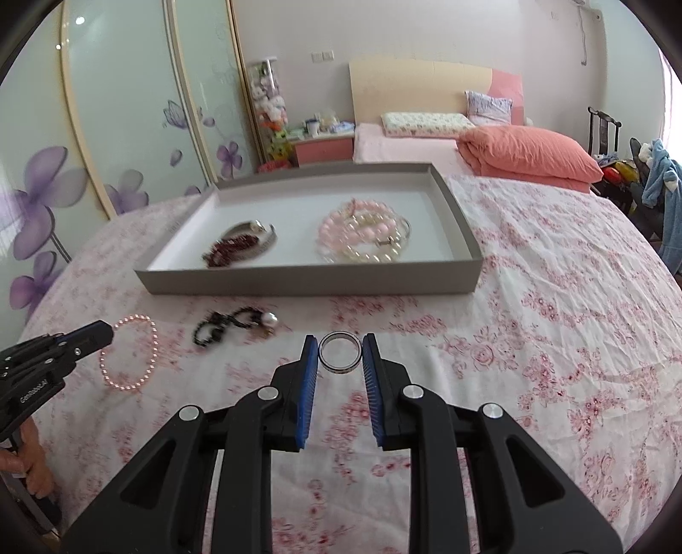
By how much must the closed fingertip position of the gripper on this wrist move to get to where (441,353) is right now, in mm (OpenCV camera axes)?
(64, 13, 27)

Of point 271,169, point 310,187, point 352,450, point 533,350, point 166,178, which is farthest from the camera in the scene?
point 271,169

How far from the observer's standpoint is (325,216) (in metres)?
0.292

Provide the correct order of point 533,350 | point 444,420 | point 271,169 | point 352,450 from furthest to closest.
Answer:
point 271,169
point 533,350
point 352,450
point 444,420

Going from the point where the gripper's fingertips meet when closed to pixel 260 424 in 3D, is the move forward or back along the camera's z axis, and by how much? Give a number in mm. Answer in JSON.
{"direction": "back", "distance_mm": 66}

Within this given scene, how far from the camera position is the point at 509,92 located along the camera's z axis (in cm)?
142.9

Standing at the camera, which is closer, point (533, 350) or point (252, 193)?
point (533, 350)

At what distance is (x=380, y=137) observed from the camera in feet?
5.016

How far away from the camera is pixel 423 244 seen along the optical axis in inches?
9.29

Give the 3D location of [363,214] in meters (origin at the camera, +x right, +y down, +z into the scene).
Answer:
(0.024, -0.064, 0.264)

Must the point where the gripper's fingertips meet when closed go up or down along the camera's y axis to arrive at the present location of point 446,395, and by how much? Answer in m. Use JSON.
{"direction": "down", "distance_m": 0.033}

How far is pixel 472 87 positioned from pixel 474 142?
1.061m

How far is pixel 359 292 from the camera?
0.195 meters

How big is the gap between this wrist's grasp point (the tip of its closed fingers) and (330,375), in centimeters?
3.7

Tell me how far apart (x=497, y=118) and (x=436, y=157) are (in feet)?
3.204

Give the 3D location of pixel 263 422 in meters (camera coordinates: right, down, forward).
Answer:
(-0.022, 0.043, 0.066)

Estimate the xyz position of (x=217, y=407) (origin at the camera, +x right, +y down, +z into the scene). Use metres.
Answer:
(-0.080, 0.085, 0.142)

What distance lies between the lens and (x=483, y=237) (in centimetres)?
23.6

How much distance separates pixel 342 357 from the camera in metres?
0.125

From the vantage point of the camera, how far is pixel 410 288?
0.187 meters

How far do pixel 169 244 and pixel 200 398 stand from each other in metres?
0.204

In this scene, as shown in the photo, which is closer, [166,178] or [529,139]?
[529,139]

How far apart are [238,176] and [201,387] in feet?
6.366

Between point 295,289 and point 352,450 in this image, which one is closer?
point 352,450

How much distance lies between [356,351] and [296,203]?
0.249m

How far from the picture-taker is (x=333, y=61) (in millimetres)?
1554

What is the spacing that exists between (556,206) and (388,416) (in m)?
0.384
